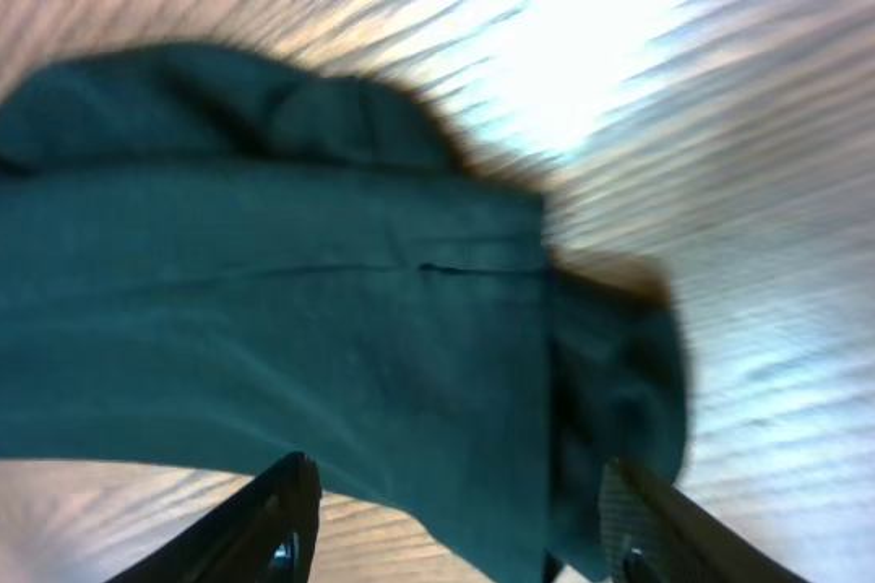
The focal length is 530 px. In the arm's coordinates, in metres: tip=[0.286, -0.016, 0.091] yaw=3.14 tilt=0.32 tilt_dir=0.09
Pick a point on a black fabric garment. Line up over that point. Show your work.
Black fabric garment: pixel (247, 289)
Spot straight below the gripper: (551, 268)
Gap right in the image ≈ -0.114 m
Gap up in the image ≈ -0.018 m
Image right, in the arm's axes = (cos(yaw), sin(yaw)) = (cos(3.14), sin(3.14)) = (-1.000, 0.002)
Image up, in the arm's axes = (-sin(yaw), cos(yaw)) = (-0.002, -1.000)
Move = gap right × image right + gap up × image up = -0.114 × (-1.000, 0.002) + (-0.018) × (-0.002, -1.000) = (0.114, 0.018) m
New position = tip + move = (0.286, -0.016) + (0.114, 0.018) = (0.400, 0.002) m
Length of the move = √(0.114² + 0.018²) = 0.115 m
Lined up before the move (within 0.02 m)? 0.115 ≥ 0.02, so no
